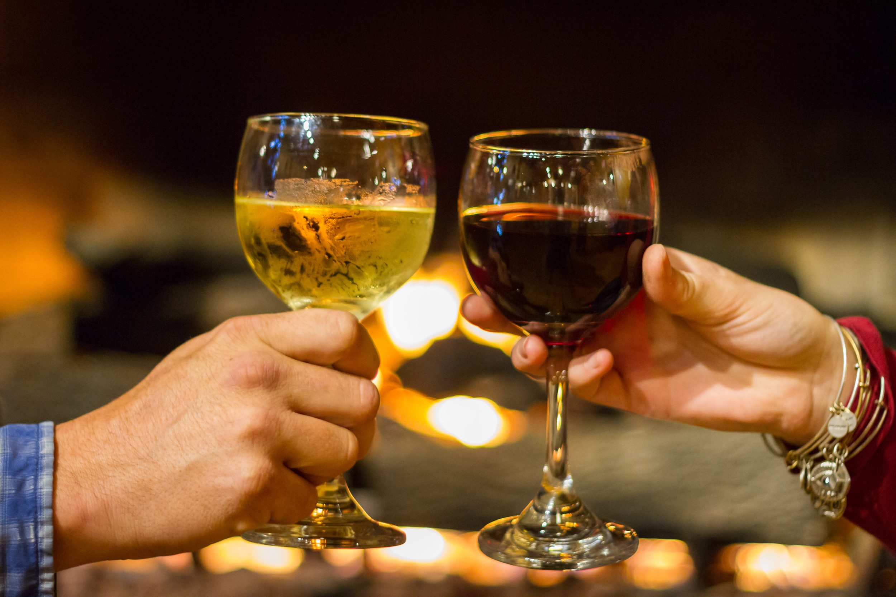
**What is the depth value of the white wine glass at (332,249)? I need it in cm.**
The distance between the lens and the white wine glass at (332,249) is 47.8 centimetres.

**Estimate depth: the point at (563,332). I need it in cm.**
The estimated depth of the point at (563,332) from the camera is 49.7 centimetres.

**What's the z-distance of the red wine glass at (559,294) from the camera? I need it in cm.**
The estimated depth of the red wine glass at (559,294) from the camera is 47.4 centimetres.

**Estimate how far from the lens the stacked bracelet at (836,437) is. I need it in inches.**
Relative to the camera, the stacked bracelet at (836,437) sits at a depth of 22.3 inches.

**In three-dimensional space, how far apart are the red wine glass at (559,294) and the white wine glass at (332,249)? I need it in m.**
In the real scene, the red wine glass at (559,294) and the white wine glass at (332,249) are separated by 0.086 metres, point to point.

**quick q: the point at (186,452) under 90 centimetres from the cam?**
Yes

